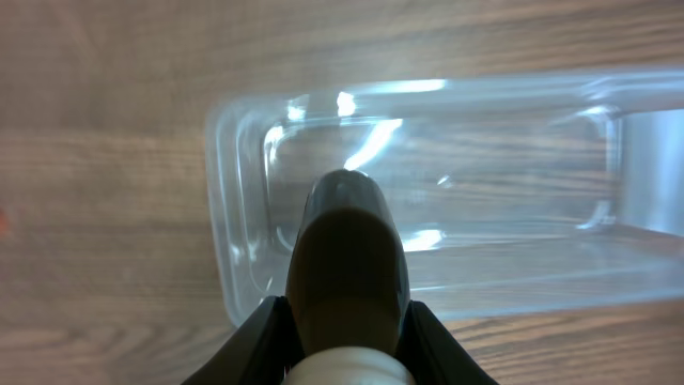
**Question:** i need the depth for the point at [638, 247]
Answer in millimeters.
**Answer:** Around 308mm

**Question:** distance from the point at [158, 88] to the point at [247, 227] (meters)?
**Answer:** Around 0.127m

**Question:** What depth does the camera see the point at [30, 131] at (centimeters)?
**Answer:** Around 26.3cm

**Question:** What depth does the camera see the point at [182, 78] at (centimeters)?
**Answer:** Around 26.5cm

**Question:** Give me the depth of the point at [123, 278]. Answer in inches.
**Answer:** Around 11.1in

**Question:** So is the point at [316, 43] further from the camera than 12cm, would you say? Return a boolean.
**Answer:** True

